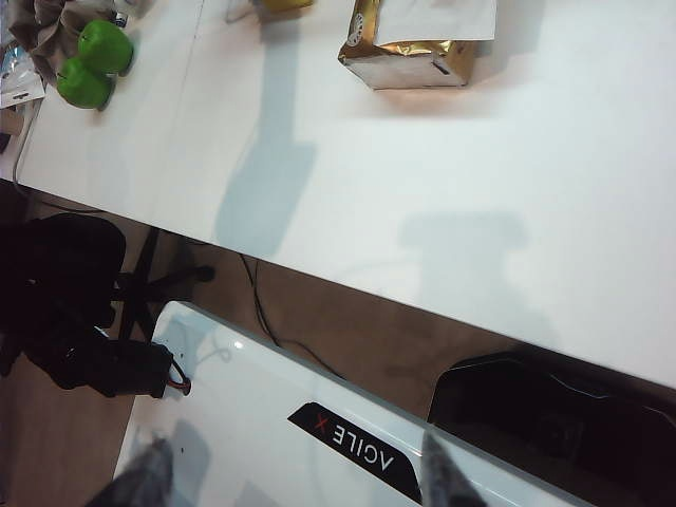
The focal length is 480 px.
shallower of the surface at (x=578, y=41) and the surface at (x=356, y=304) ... the surface at (x=578, y=41)
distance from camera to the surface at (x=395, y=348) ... 131.7 cm
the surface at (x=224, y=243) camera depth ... 55.7 cm
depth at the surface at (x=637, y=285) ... 28.1 cm
